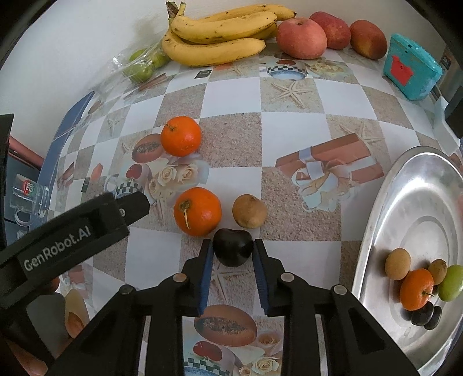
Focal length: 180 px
How about the small brown fruit, does it exceed 6.4 cm across? Answer yes or no.
No.
what's the real distance the small brown fruit at (249, 210) to the tabletop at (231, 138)
7.9 cm.
Which is further off, the dark plum or the tabletop?
The tabletop.
depth from camera for the small brown fruit
12.2 cm.
